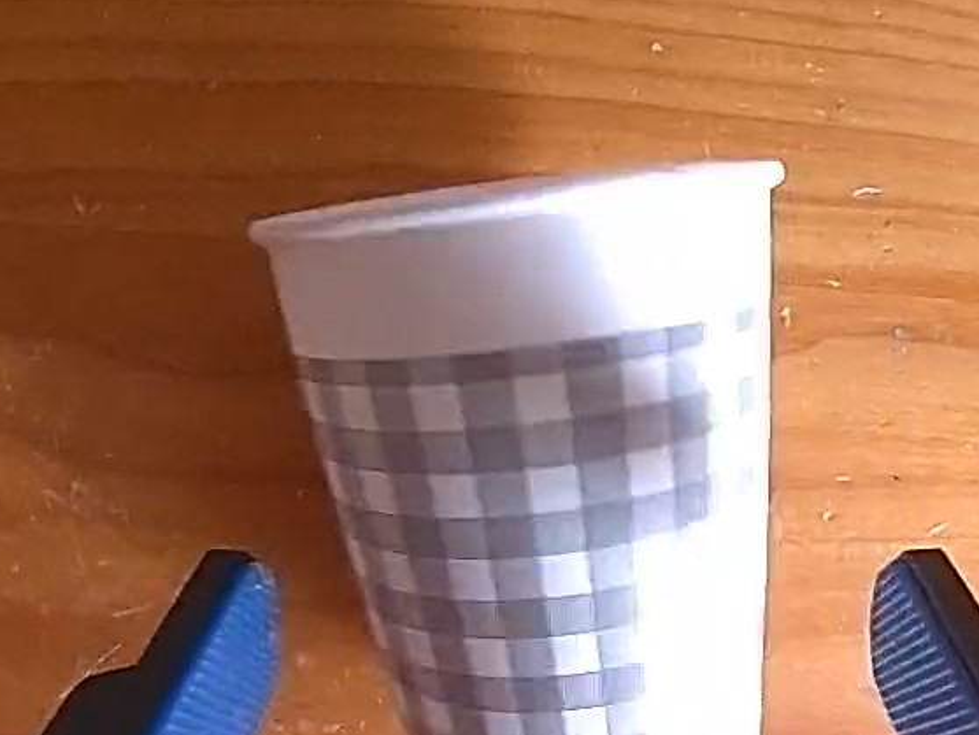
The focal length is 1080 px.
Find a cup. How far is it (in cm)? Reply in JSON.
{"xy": [527, 365], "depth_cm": 11.5}
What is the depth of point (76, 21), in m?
0.180
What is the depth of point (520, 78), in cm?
19.3
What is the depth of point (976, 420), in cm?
20.3
